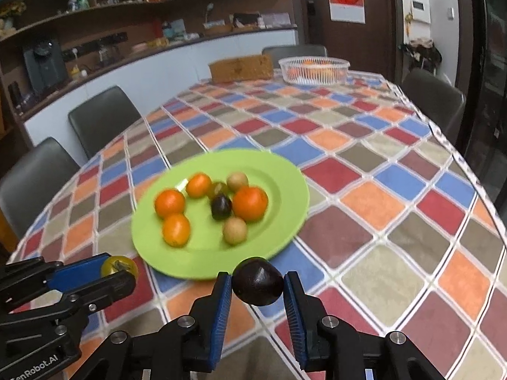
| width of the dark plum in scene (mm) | 28 |
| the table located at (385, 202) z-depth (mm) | 256 |
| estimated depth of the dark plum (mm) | 115 |
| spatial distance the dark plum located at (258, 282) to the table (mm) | 218 |
